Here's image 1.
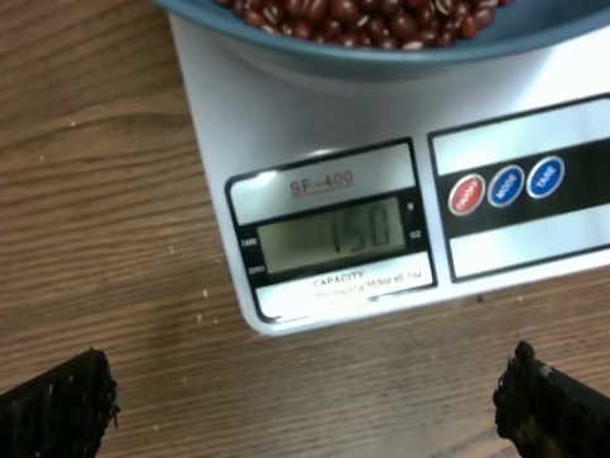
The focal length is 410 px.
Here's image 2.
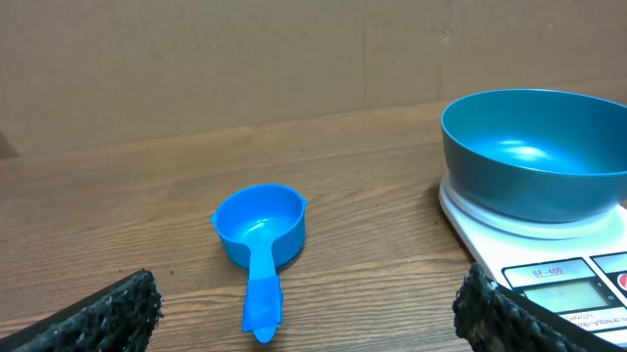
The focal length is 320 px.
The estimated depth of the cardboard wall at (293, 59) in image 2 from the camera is 0.550 metres.
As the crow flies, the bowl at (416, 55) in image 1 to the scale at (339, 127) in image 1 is 0.081 metres.
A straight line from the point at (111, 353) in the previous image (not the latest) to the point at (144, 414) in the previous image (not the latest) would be 0.030 metres long.
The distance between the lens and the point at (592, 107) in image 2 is 0.307 metres.
